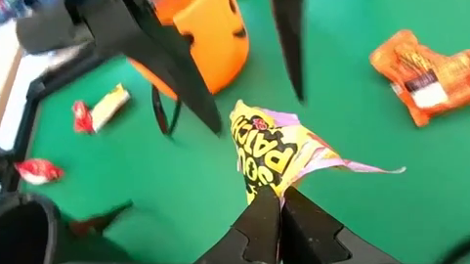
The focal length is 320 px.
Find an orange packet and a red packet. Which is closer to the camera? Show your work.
Orange packet: at (441, 82), depth ≈ 28.7 cm
Red packet: at (38, 171), depth ≈ 50.5 cm
Depths: 28.7 < 50.5
Answer: orange packet
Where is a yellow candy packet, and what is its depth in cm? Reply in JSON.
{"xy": [284, 152], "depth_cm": 11.3}
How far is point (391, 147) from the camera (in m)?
0.305
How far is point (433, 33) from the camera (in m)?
0.353
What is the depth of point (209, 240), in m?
0.334
